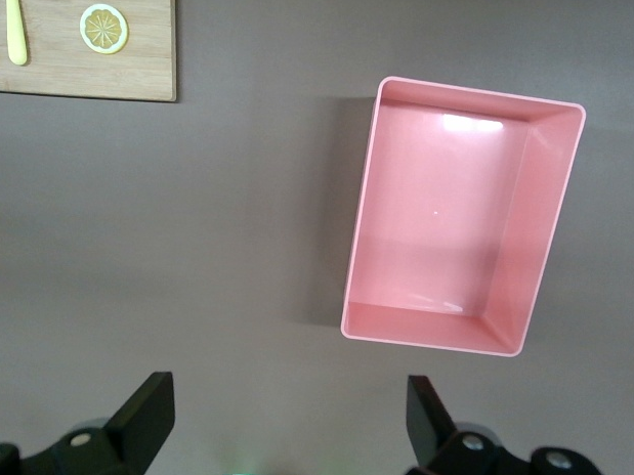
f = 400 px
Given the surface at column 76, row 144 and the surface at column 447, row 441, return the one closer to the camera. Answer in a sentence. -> Looking at the surface at column 76, row 144 and the surface at column 447, row 441, the camera sits closer to the surface at column 447, row 441.
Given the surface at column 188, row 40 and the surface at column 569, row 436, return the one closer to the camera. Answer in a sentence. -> Looking at the surface at column 188, row 40 and the surface at column 569, row 436, the camera sits closer to the surface at column 188, row 40.
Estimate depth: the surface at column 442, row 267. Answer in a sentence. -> The surface at column 442, row 267 lies at roughly 58.8 centimeters from the camera.
